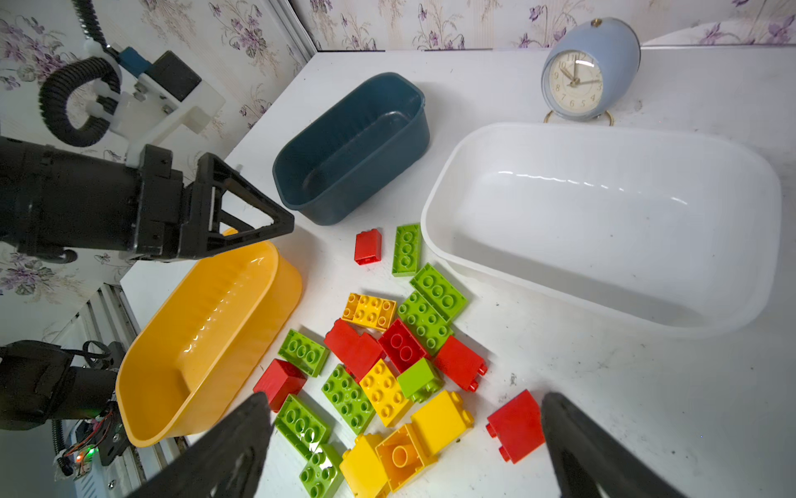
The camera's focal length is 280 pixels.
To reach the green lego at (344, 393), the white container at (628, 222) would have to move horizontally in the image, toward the left.
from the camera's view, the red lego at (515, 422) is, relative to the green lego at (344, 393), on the right.
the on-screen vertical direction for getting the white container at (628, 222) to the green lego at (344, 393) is down
